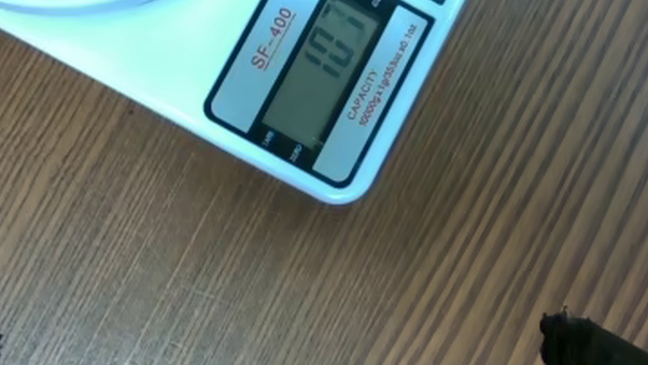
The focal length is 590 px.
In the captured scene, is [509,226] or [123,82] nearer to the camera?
[123,82]

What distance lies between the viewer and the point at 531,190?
0.224 m

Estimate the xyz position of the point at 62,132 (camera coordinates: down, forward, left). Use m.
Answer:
(-0.018, 0.210, 0.097)

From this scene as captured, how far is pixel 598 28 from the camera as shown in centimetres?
22.6

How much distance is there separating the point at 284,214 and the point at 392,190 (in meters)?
0.041

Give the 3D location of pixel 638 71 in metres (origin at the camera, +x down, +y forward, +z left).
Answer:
(-0.042, 0.227, -0.119)

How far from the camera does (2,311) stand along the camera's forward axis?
0.208m

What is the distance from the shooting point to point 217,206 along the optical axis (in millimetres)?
215

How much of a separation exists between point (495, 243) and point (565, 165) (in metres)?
0.040

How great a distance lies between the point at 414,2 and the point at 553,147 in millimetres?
76

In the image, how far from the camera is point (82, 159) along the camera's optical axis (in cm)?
21.1

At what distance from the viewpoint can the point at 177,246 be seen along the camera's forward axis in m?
0.213

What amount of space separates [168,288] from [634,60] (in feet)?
0.638

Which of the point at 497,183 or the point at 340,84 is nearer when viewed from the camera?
the point at 340,84

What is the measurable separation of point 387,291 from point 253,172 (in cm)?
6.5

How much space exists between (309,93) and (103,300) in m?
0.106

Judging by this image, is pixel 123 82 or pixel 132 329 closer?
pixel 123 82

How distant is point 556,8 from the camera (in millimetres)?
225

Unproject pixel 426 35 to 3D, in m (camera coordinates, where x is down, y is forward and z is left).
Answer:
(-0.051, 0.204, -0.036)

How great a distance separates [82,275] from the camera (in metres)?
0.211

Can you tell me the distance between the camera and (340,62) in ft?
0.652
